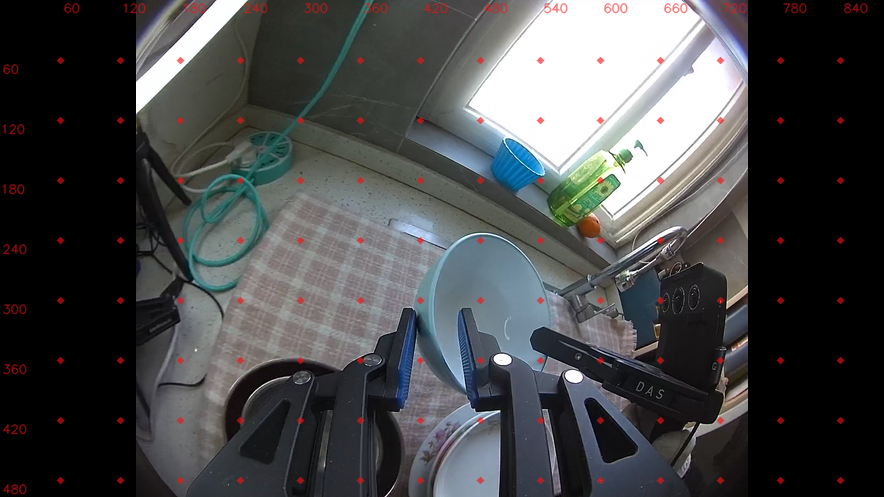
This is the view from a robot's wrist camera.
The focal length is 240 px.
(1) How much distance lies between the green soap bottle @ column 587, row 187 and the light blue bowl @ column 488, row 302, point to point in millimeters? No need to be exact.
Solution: 423
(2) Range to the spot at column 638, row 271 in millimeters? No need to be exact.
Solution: 445
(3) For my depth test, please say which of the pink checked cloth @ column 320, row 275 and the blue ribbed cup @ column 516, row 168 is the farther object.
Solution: blue ribbed cup
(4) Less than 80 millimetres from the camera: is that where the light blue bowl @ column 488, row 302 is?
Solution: no
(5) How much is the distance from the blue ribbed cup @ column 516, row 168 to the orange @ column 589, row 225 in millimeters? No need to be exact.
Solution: 287
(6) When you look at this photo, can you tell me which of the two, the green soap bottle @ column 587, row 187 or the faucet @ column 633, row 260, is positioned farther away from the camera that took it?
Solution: green soap bottle
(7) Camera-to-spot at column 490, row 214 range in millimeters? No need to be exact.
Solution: 480
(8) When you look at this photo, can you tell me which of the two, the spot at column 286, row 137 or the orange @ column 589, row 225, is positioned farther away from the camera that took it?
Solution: orange @ column 589, row 225
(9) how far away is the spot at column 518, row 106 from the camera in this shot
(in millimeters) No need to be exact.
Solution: 426
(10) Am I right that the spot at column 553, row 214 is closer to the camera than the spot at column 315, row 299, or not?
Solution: no
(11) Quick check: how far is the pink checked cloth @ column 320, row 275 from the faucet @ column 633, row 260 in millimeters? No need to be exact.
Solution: 512
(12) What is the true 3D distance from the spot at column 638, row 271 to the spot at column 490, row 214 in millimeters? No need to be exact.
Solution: 432
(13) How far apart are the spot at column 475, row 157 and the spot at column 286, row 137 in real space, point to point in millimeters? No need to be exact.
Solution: 374
